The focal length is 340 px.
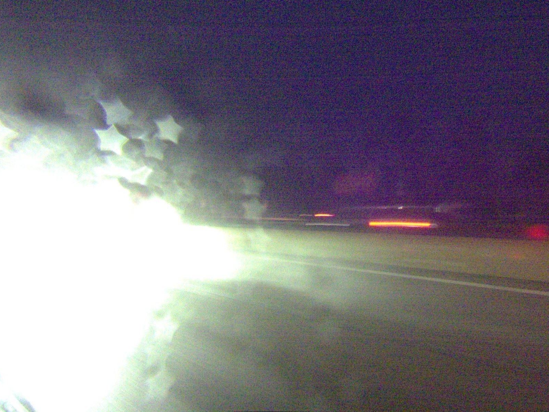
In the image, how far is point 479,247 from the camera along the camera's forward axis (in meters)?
7.71

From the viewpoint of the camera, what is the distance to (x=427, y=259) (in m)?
8.35

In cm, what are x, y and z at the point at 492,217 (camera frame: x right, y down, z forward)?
(1607, 84, 2530)

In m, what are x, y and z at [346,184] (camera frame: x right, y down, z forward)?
(2.42, -0.71, 11.59)

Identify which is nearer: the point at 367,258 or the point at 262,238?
the point at 367,258

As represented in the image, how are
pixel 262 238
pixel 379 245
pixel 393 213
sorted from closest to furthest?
pixel 379 245 → pixel 262 238 → pixel 393 213

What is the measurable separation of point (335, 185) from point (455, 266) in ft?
15.7

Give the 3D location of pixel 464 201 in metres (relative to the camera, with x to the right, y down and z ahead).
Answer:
(14.32, -0.33, 25.98)

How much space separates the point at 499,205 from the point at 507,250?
834 inches

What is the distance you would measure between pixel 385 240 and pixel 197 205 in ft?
182

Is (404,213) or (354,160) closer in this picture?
(354,160)

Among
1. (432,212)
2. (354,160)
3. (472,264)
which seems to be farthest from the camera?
(432,212)

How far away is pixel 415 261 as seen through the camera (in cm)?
853

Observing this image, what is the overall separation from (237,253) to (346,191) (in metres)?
4.22

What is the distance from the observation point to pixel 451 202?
15720 mm

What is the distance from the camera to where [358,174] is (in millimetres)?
11424

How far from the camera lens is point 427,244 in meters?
8.46

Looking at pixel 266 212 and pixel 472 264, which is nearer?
pixel 472 264

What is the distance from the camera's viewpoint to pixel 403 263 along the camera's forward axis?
869cm

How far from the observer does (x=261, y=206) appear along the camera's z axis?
234 ft

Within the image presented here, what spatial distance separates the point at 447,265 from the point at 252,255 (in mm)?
5865

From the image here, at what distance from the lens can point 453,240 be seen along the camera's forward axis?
8076 mm

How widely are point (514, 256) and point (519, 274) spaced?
1.26 feet
